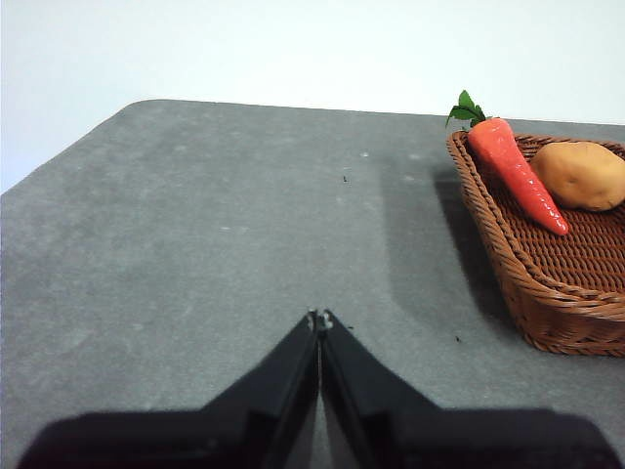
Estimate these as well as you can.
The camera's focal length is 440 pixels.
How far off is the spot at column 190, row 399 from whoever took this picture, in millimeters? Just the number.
250
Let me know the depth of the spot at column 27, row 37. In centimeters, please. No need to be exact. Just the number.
71
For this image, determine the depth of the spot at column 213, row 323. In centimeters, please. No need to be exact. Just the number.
30
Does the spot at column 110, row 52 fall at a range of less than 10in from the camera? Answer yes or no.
no
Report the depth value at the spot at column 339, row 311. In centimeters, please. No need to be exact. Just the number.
32
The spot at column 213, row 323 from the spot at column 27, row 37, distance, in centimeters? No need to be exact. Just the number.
69
